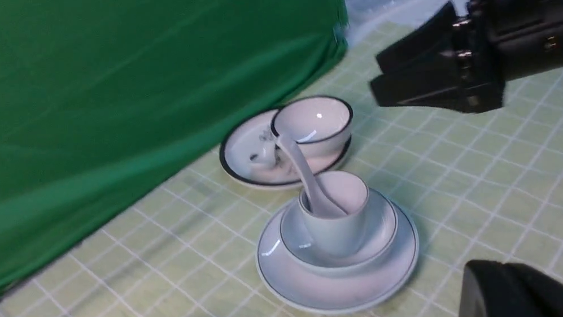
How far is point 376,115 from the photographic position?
30.63 inches

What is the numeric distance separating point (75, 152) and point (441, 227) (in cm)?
45.1

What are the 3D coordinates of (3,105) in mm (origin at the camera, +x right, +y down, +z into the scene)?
(-298, -56, 568)

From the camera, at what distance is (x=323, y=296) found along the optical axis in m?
0.521

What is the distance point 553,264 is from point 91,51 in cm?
56.6

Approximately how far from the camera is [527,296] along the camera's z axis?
0.095 meters

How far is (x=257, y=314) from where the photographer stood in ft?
1.747

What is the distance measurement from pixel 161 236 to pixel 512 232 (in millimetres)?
418

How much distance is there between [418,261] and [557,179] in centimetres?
21.4

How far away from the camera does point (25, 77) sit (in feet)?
1.884

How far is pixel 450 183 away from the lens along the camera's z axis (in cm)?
63.5

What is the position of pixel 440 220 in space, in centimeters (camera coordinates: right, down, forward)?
(18.7, 7.2, 58.9)

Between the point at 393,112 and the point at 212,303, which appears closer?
the point at 212,303

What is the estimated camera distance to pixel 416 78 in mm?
354

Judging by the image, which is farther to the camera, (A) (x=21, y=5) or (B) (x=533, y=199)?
(B) (x=533, y=199)

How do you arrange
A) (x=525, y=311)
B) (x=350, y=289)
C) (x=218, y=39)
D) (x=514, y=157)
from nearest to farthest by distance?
(x=525, y=311), (x=350, y=289), (x=514, y=157), (x=218, y=39)

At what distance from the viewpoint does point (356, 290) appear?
522 millimetres

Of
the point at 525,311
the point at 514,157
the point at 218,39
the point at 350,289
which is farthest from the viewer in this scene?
the point at 218,39

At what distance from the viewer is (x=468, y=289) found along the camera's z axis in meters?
0.108

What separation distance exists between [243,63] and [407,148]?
0.927 feet

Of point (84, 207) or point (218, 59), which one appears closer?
point (84, 207)

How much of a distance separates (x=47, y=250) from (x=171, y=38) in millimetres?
309

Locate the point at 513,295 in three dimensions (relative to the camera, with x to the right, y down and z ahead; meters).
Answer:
(0.044, 0.026, 0.095)
